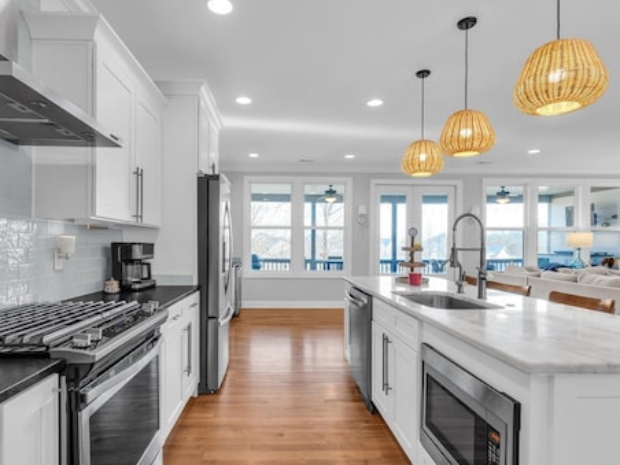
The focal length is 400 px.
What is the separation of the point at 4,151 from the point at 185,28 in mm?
1455

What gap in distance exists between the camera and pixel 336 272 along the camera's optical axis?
742 centimetres

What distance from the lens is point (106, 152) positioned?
2.08 meters

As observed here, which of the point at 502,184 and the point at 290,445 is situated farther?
the point at 502,184

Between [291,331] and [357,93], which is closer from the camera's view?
[357,93]

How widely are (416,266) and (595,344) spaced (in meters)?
1.98

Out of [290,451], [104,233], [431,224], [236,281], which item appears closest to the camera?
[290,451]

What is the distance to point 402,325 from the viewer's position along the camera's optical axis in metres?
2.15

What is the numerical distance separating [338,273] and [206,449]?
17.4ft

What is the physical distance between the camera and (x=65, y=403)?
1059 millimetres

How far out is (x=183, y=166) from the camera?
3.18 meters

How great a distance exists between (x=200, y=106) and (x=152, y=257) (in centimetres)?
134

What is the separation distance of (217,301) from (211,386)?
0.67 metres

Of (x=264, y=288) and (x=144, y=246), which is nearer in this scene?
(x=144, y=246)

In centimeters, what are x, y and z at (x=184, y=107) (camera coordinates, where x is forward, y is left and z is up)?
(327, 105, 103)

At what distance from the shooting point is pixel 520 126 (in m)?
5.16

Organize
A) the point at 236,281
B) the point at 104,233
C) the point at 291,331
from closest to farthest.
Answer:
1. the point at 104,233
2. the point at 291,331
3. the point at 236,281

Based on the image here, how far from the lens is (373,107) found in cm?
432

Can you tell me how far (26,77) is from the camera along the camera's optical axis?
1156 mm

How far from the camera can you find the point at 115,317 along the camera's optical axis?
61.6 inches

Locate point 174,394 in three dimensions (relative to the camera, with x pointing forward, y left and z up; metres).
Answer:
(2.38, 0.84, -1.01)

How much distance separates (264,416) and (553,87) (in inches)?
99.0

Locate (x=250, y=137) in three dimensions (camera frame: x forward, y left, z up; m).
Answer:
(5.40, 0.82, 1.27)
